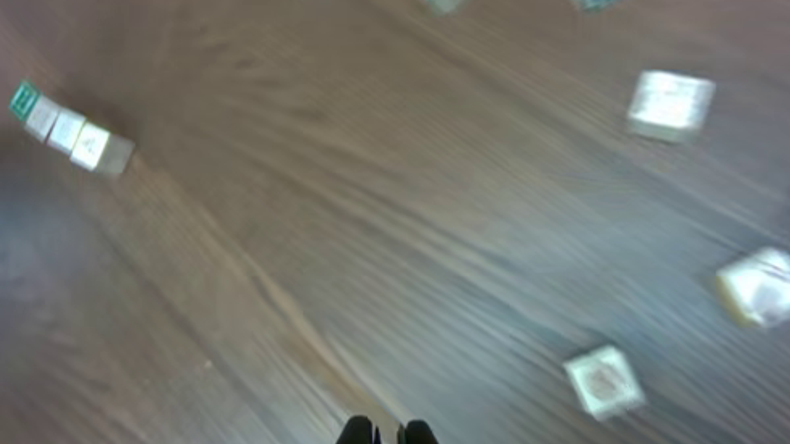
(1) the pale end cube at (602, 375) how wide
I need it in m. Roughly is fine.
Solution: 0.03 m.
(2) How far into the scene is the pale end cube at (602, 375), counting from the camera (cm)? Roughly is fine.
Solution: 28 cm.
